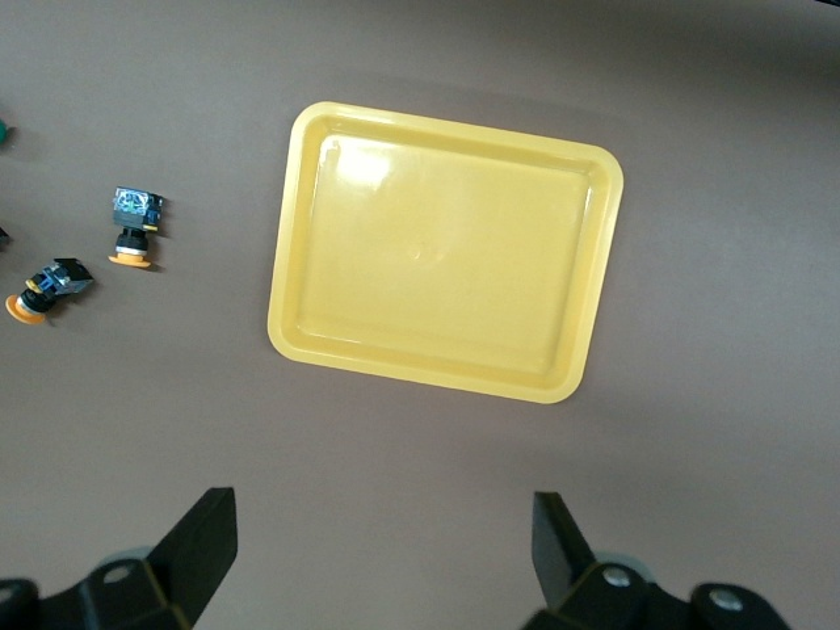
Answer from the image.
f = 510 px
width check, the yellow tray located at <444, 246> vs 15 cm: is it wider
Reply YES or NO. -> YES.
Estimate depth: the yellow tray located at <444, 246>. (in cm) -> Its depth is about 54 cm.
